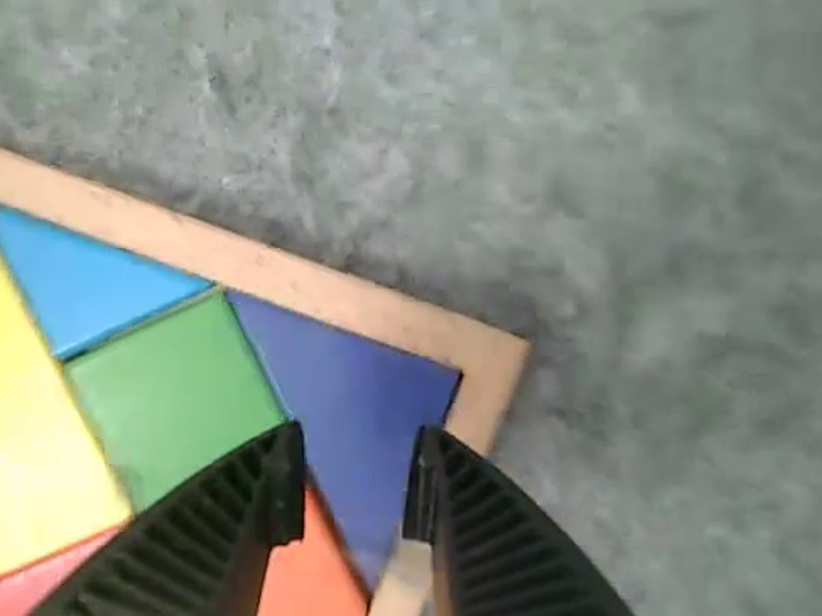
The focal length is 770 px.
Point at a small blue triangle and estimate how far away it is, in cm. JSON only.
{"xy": [86, 287], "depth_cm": 15.6}
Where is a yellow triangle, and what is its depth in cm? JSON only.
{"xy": [0, 481], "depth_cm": 16.2}
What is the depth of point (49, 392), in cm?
15.9
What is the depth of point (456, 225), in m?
0.15
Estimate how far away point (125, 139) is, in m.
0.15
